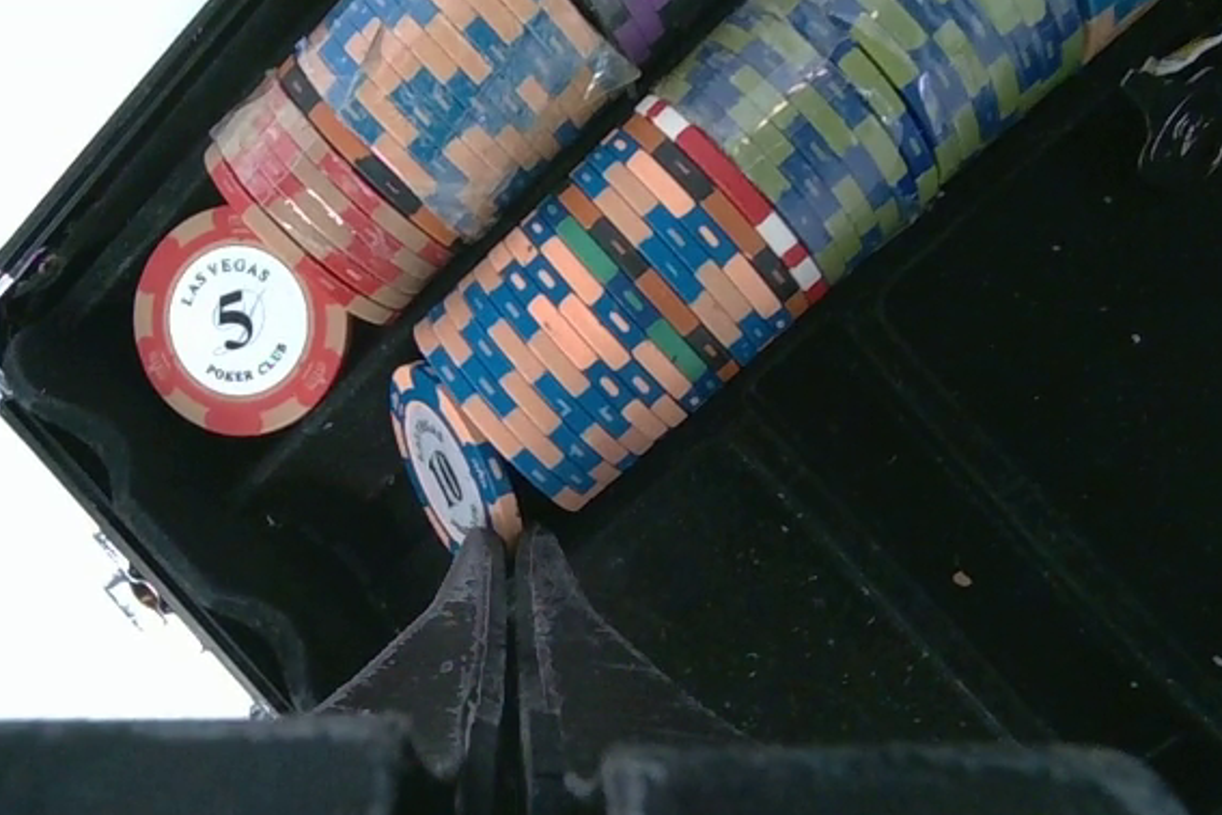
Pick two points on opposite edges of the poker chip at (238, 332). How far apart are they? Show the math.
True size ≈ 3.9 cm
Endpoints: (156, 250), (313, 407)
Apparent size = √((313 − 156)² + (407 − 250)²) = 222 px
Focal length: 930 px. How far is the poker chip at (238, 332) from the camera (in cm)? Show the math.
Depth = focal length × true size / apparent size = 930 × 3.9 / 222 = 16.3 cm
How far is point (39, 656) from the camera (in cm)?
20.7
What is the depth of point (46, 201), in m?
0.152
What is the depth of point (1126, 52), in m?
0.130
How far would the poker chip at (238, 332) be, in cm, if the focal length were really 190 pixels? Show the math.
Depth = focal length × true size / apparent size = 190 × 3.9 / 222 = 3.3 cm
